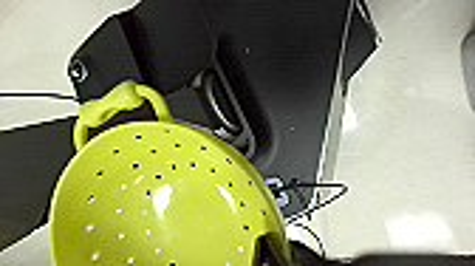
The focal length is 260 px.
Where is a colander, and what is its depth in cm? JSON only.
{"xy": [165, 202], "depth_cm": 16.4}
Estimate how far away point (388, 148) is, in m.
0.677
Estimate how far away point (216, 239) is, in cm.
15.9
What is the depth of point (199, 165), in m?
0.158
